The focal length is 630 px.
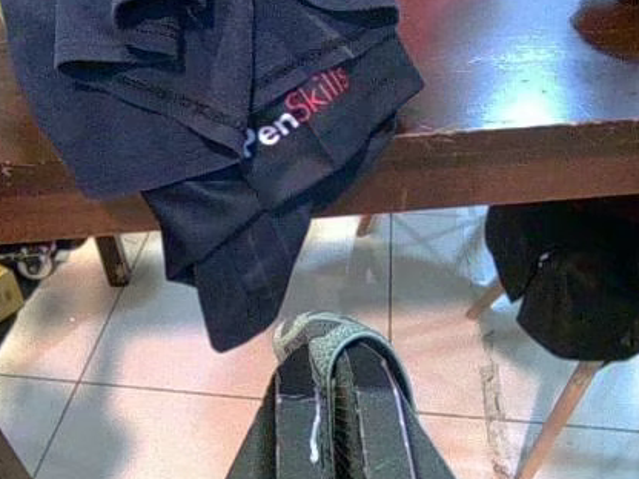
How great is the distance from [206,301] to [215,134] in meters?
0.127

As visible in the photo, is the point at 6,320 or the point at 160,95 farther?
the point at 6,320

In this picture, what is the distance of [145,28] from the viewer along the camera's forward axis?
1.020 feet

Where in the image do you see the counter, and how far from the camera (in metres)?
(579, 42), 0.504 metres

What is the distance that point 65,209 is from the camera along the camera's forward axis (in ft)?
1.313

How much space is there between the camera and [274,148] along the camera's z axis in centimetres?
35.7

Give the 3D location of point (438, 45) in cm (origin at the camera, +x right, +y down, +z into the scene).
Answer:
(9.4, -15.5, 50.2)

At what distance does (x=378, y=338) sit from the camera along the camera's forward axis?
103mm

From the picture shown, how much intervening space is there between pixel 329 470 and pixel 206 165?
11.23 inches

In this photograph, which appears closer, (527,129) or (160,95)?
(160,95)

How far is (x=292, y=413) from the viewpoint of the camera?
0.084 meters

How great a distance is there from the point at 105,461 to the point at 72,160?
0.689 m

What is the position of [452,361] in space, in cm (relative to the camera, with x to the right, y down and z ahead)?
(22.0, 20.6, 103.5)

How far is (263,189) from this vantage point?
359 mm

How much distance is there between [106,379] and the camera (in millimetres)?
1011

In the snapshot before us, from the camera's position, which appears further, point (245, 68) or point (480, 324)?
point (480, 324)

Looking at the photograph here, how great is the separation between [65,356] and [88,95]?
0.835m

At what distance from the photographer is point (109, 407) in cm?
96.9
